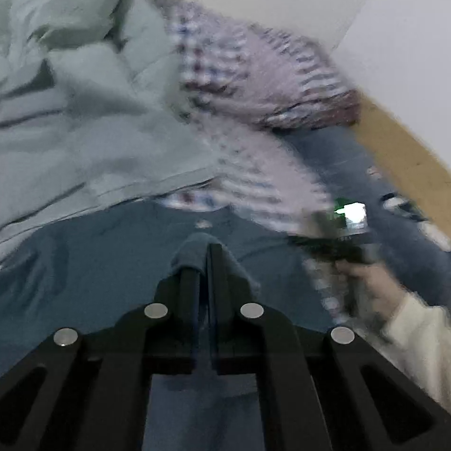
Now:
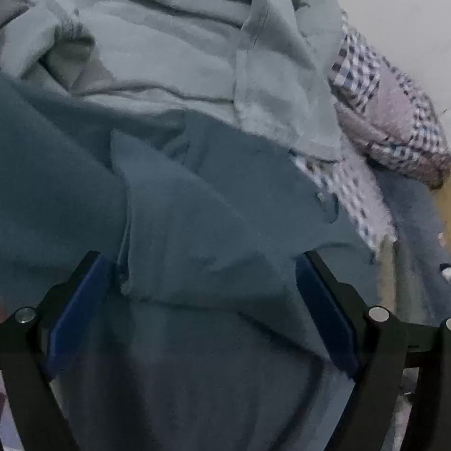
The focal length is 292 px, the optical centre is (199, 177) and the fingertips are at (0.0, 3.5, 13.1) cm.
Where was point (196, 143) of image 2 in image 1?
[50, 262]
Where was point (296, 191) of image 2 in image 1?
[170, 237]
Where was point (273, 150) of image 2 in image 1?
[135, 211]
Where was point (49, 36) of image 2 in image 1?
out of view
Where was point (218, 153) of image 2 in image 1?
[78, 252]
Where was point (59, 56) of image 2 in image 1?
out of view
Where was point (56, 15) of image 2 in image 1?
out of view
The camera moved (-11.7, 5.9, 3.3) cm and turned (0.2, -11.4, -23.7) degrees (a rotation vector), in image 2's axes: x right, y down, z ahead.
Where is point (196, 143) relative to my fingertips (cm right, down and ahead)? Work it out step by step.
In image 1: (50, 262)
Lens distortion: too large to triangulate
Depth by eye ≈ 25.3 cm
Right of the camera = (x - centre x) * depth / focal length = (196 - 199) * 25.3 / 292 = -0.3 cm
Down from the camera = (y - centre y) * depth / focal length = (143 - 177) * 25.3 / 292 = -2.9 cm
From the fingertips = (right, down, depth) - fingertips = (-0.3, -2.9, 25.3) - (0.0, 3.5, 13.1) = (-0.3, -6.4, 12.2) cm
Between the fingers? no
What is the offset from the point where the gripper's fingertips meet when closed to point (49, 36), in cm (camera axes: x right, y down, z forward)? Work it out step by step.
In image 1: out of view, so can't triangulate
Depth by eye ≈ 15.4 cm
Right of the camera ≈ -9.7 cm
Down from the camera ≈ -9.1 cm
From the fingertips = (right, down, depth) - fingertips = (-9.7, -9.1, 15.4) - (0.0, 3.5, 13.1) = (-9.7, -12.6, 2.3) cm
Between the fingers? no
